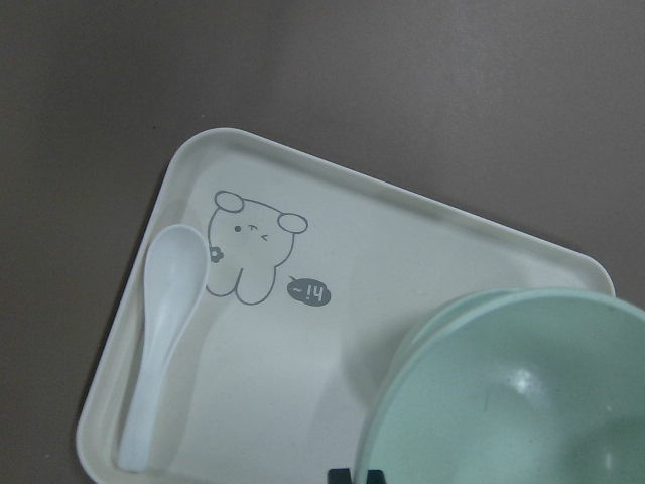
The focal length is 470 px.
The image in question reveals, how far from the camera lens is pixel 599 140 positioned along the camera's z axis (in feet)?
1.074

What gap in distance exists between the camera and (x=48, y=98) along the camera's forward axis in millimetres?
269

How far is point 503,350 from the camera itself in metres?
0.191

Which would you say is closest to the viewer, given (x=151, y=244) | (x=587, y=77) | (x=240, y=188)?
(x=151, y=244)

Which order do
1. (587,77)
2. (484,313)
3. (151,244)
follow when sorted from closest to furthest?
(484,313)
(151,244)
(587,77)

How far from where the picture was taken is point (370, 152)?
30.0 cm

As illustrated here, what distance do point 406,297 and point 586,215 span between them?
14.2 cm

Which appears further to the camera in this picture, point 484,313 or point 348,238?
point 348,238

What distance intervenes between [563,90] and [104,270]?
1.056ft

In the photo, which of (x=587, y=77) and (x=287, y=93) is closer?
(x=287, y=93)

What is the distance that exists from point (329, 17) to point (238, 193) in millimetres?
125

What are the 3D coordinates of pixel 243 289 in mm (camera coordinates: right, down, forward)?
(-49, 28, 286)

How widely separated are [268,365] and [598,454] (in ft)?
0.579

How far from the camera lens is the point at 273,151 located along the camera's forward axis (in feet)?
0.933

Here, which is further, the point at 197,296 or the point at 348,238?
the point at 348,238

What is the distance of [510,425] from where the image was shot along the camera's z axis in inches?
7.70

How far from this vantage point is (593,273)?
0.320m

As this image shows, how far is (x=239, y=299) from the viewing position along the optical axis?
0.286m

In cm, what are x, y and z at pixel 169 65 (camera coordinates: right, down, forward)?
(-9.1, -10.7, 27.9)

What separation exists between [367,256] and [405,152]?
0.072 metres

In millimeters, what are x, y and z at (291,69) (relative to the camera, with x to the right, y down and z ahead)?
(-19, -109, 291)

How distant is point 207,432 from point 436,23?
29.6cm

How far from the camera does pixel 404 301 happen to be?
304mm
